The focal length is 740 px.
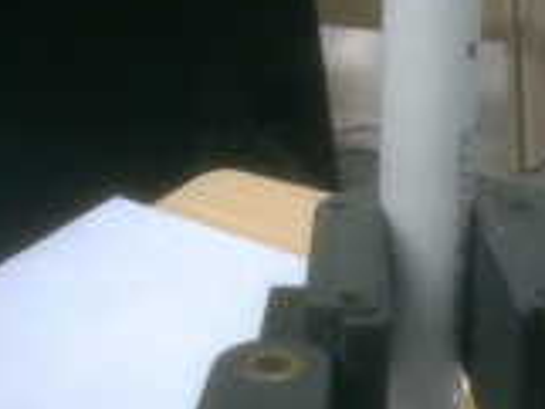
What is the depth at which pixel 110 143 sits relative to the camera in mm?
1094

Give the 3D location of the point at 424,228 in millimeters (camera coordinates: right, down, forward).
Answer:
(20, 3, 92)

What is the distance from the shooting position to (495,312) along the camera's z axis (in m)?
0.080

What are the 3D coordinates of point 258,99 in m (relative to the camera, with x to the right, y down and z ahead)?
(-0.019, -0.187, 1.325)

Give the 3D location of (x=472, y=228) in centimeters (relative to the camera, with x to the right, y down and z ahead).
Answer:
(2.6, 0.3, 9.4)

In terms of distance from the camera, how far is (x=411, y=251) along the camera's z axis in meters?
0.093

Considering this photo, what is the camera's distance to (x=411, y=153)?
0.091 meters

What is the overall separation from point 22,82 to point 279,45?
504mm

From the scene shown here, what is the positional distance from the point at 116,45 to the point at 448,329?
3.399ft

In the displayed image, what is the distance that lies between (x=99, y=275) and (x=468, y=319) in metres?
0.413

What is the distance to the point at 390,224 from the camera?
0.310 feet

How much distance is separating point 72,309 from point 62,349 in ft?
0.123

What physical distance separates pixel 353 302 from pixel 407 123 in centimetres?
2.6

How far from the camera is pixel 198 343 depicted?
0.404m

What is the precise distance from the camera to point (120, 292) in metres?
0.460

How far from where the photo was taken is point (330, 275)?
0.081 m

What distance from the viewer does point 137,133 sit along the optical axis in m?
1.131
